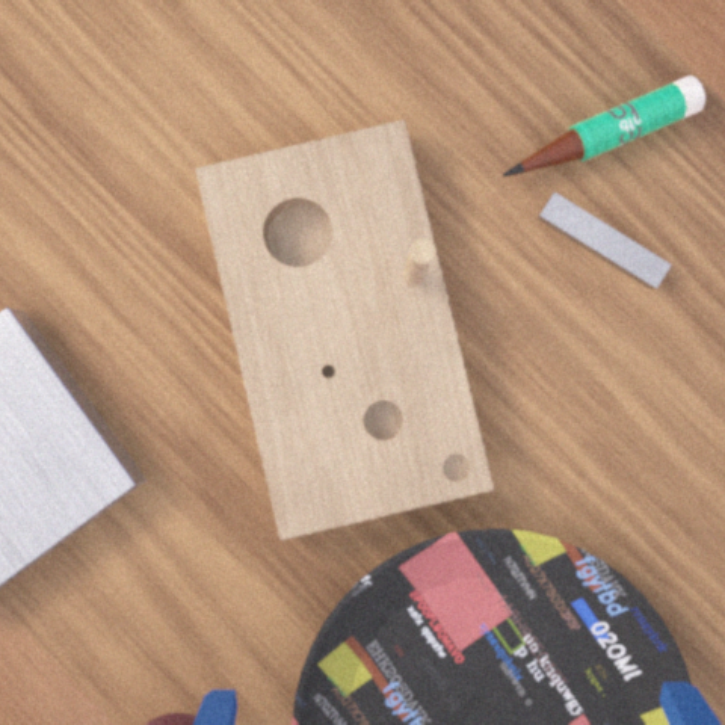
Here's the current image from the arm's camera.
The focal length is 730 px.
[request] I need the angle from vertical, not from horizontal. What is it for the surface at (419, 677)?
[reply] About 90°
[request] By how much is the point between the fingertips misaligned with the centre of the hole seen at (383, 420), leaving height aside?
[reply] About 38 millimeters
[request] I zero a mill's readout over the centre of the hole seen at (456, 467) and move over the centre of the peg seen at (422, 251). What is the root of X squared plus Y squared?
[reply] About 94 millimeters
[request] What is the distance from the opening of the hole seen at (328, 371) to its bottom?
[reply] About 8 millimeters
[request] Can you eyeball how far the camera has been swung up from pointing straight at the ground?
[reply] About 2°
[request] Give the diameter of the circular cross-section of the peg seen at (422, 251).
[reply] About 10 millimeters
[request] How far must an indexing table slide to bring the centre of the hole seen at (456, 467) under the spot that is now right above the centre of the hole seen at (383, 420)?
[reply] About 42 millimeters
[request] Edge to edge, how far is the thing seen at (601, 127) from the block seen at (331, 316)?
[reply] About 43 millimeters
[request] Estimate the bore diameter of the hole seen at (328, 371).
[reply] About 7 millimeters
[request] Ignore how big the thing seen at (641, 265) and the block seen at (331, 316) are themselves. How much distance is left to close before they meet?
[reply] About 57 millimeters
